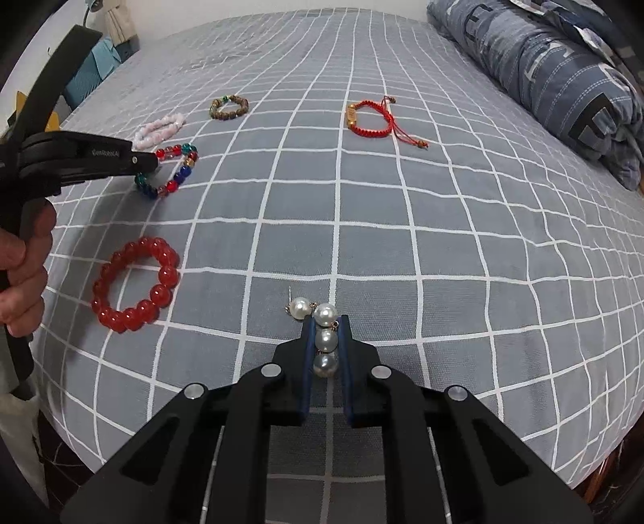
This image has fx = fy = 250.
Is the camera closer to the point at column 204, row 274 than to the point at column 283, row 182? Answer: Yes
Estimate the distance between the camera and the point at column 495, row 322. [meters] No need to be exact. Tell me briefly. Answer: Somewhere near 0.12 metres.
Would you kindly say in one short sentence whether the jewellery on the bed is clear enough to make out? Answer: Yes, the jewellery is clear enough to make out, and the scene is evenly lit.
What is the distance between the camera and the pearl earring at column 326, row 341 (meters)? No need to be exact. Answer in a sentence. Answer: The depth is 0.11 metres.
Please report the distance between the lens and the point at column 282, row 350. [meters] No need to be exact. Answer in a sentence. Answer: It's about 0.08 metres away.
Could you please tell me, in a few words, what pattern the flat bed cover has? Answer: White grid lines on grey
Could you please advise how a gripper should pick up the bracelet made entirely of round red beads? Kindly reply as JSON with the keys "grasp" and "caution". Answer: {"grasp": "Close the jaws gently across one side of the bead loop and lift slowly", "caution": "Avoid squeezing hard or tugging, as the beads could slip or the string could break"}
